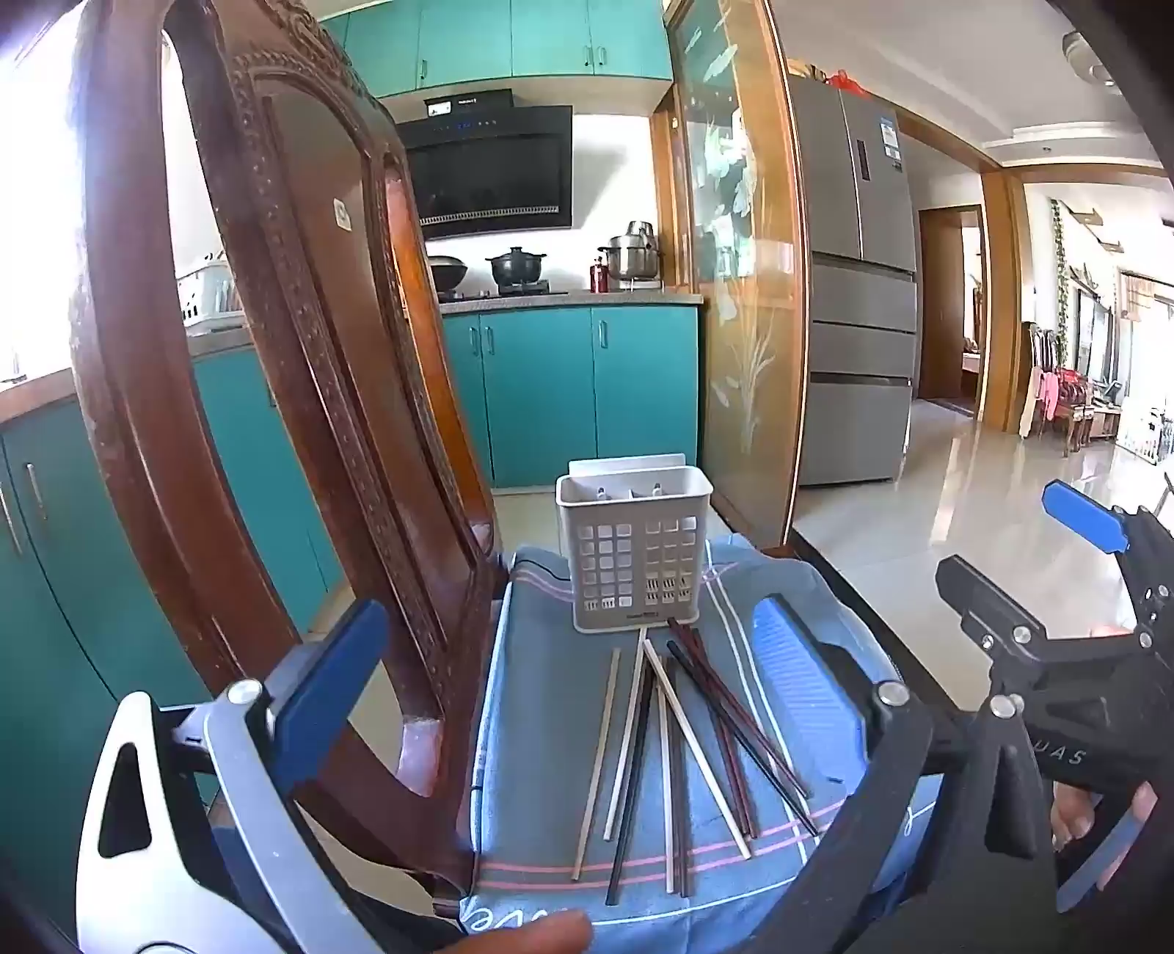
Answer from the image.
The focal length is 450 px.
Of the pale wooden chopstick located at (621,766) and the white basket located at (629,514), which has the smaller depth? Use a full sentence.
In the depth comparison of the pale wooden chopstick located at (621,766) and the white basket located at (629,514), the closer one is the pale wooden chopstick.
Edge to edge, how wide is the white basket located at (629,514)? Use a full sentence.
Width-wise, the white basket located at (629,514) comes in at 13.4cm.
